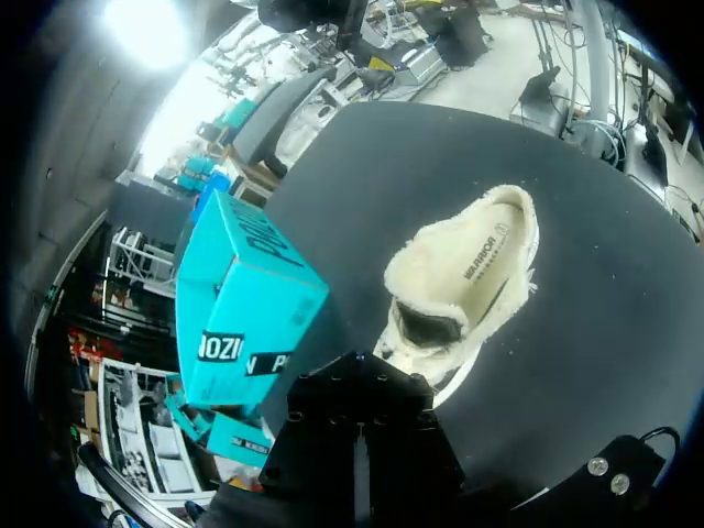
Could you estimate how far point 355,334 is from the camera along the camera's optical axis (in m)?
0.300

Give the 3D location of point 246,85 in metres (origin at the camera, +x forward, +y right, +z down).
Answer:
(3.005, -2.155, -3.579)

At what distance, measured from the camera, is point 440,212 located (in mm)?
278

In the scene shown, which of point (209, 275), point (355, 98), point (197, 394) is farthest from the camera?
point (355, 98)

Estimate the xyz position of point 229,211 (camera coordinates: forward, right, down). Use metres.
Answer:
(0.369, -0.237, -0.108)

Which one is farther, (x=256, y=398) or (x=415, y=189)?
(x=256, y=398)

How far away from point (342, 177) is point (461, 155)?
0.225 metres

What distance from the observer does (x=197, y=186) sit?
1.346 m

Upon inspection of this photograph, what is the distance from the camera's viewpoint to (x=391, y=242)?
311 mm

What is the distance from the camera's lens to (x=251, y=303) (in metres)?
0.264

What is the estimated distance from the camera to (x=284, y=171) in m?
1.109

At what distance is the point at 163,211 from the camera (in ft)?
3.547

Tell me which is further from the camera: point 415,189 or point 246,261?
point 415,189

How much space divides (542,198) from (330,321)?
329 mm

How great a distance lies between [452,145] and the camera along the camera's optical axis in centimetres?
29.3

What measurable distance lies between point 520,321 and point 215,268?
0.705 metres

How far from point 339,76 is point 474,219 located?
3.136m

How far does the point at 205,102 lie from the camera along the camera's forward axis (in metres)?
3.120

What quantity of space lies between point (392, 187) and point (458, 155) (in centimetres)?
11.3

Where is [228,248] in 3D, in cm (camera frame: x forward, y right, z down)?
(58.4, -37.0, -6.5)

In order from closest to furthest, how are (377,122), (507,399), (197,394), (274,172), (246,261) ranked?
1. (507,399)
2. (246,261)
3. (197,394)
4. (377,122)
5. (274,172)

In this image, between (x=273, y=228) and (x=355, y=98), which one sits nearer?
(x=273, y=228)

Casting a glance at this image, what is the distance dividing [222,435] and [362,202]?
144.2 cm
